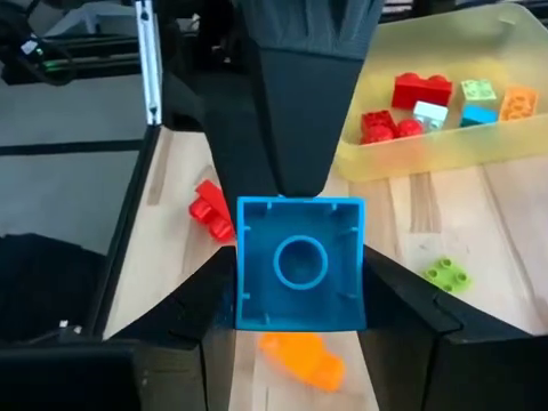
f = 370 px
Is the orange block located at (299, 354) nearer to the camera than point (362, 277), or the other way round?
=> point (362, 277)
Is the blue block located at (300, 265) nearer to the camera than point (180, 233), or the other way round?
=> the blue block located at (300, 265)
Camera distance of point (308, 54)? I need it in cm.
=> approximately 8.9 cm
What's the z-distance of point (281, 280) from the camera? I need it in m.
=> approximately 0.086 m
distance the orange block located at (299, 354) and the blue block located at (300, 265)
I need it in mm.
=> approximately 194 mm
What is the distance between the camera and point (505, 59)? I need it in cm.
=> approximately 47.7 cm
